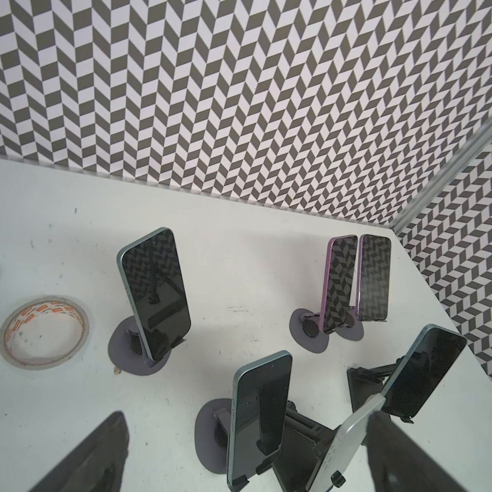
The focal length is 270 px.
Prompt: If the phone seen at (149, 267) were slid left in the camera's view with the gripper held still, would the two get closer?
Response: no

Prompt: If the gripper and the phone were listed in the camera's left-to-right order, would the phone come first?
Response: yes

